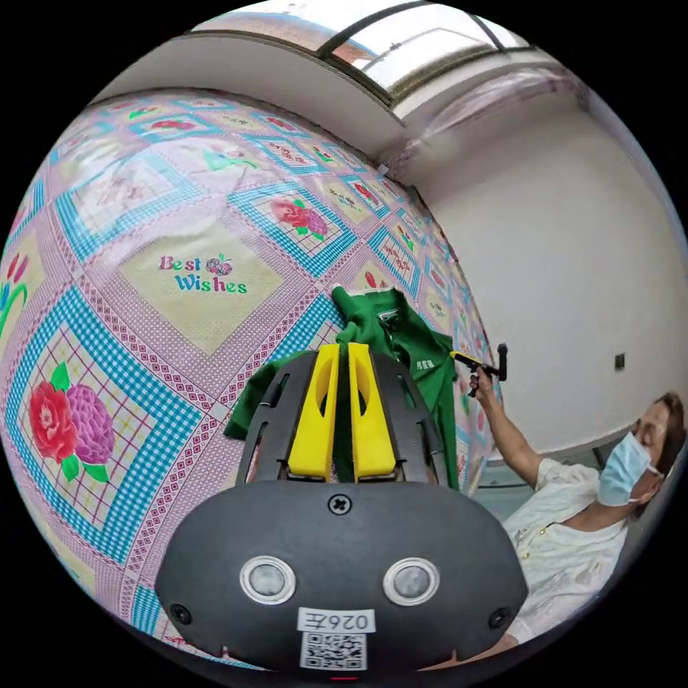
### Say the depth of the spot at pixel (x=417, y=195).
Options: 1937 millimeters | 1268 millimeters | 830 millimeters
1268 millimeters

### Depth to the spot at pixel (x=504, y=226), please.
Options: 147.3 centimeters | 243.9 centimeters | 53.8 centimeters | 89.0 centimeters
89.0 centimeters

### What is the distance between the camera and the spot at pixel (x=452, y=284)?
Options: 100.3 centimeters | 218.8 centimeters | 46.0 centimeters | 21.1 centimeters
100.3 centimeters

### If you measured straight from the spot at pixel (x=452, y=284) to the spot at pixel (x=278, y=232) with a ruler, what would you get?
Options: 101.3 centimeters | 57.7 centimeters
101.3 centimeters

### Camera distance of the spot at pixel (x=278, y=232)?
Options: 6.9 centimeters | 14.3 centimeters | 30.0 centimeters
30.0 centimeters

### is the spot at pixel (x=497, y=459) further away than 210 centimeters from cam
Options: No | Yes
No

